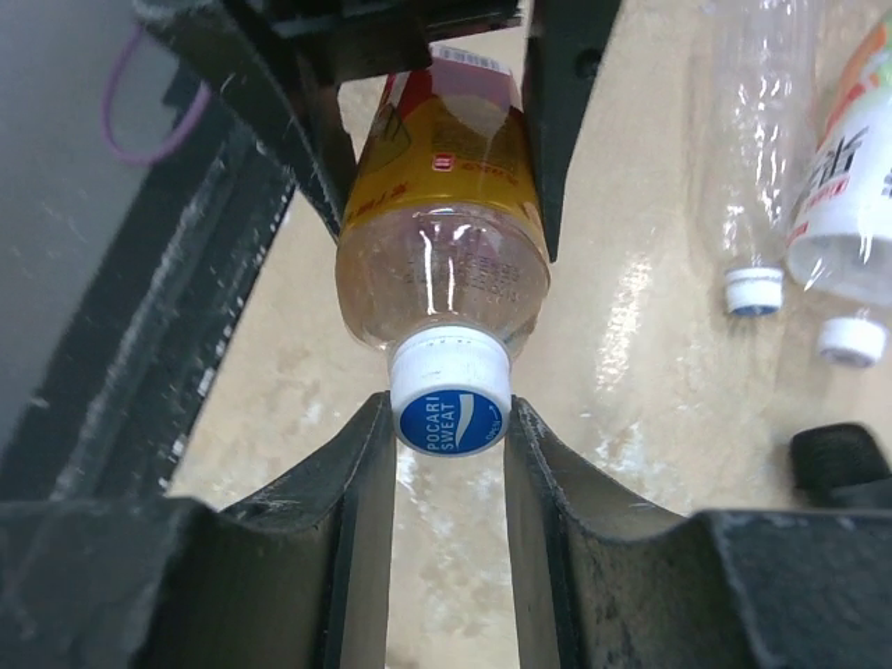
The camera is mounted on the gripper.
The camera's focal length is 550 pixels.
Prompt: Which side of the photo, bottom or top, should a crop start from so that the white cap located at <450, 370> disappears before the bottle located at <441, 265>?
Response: Bottom

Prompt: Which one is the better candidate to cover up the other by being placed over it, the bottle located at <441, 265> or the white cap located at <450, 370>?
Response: The bottle

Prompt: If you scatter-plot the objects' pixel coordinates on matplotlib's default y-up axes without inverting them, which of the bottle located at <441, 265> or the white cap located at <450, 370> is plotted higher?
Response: The white cap

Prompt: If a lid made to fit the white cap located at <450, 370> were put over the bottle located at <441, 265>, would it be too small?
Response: Yes

